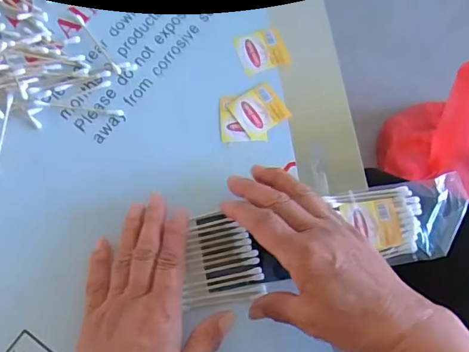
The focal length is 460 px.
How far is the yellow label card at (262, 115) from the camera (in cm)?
40.9
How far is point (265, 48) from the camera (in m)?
0.421
